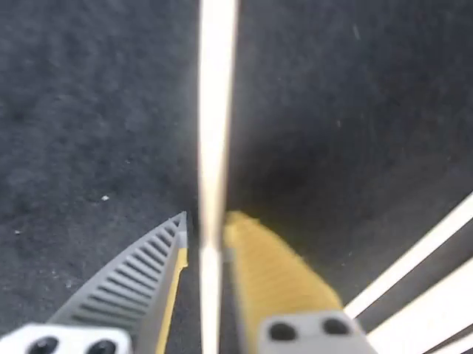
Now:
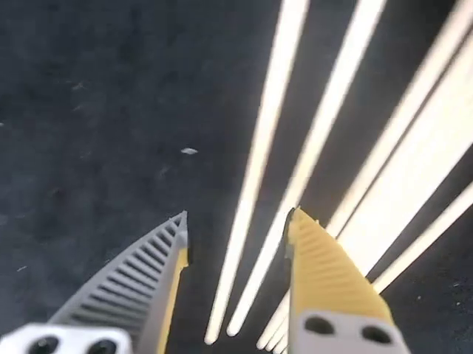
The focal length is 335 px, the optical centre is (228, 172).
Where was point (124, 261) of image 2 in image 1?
on the gripper
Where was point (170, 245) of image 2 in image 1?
on the gripper
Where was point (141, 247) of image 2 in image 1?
on the gripper
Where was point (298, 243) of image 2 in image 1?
on the gripper
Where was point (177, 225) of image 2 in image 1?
on the gripper
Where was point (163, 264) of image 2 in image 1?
on the gripper
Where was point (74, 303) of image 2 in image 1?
on the gripper
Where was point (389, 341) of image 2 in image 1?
on the gripper
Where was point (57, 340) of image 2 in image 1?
on the gripper
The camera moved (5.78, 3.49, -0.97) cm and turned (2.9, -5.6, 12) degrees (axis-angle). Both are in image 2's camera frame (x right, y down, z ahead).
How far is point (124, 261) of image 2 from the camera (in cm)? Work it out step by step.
Same point in image 1: it moves with the camera, so can't triangulate
Depth by eye ~ 9.8 cm
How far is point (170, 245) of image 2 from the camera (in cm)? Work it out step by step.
Same point in image 1: it moves with the camera, so can't triangulate
Depth by eye ~ 10.6 cm
